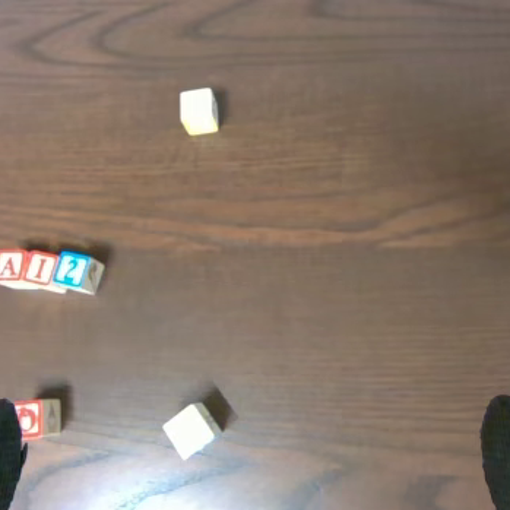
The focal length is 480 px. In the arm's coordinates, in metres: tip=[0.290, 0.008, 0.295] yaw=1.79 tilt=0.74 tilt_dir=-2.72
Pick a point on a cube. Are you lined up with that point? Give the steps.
Cube: at (198, 101)
Where the gripper would land if lowered straight down: (313, 413)
Error right in the picture ≈ -0.096 m
Error up in the picture ≈ 0.278 m
Picture right, in the arm's axes = (cos(yaw), sin(yaw)) = (cos(1.79), sin(1.79)) = (-0.217, 0.976)
Picture up, in the arm's axes = (-sin(yaw), cos(yaw)) = (-0.976, -0.217)
Move = error right × picture right + error up × picture up = -0.096 × (-0.217, 0.976) + 0.278 × (-0.976, -0.217) = (-0.250, -0.154) m
Target = tip + move = (0.290, 0.008) + (-0.250, -0.154) = (0.040, -0.146) m
Distance to move = √((-0.250)² + (-0.154)²) = 0.294 m
Lined up (within 0.02 m)? 0.294 ≥ 0.02, so no
